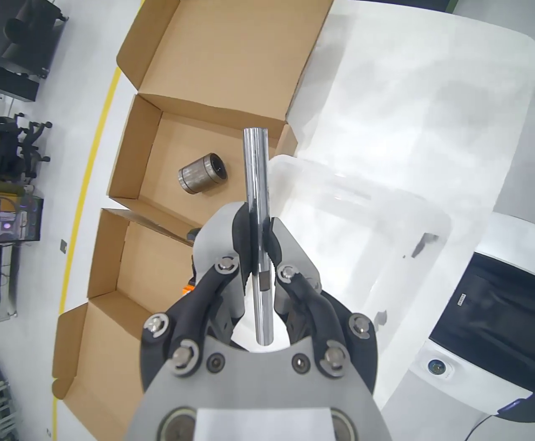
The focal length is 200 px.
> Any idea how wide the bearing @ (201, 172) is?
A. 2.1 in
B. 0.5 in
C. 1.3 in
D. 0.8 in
A
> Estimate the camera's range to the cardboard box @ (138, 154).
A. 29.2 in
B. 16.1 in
B
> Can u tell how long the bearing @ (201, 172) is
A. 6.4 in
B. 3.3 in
B
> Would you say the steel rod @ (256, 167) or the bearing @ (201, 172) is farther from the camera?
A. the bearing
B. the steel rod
A
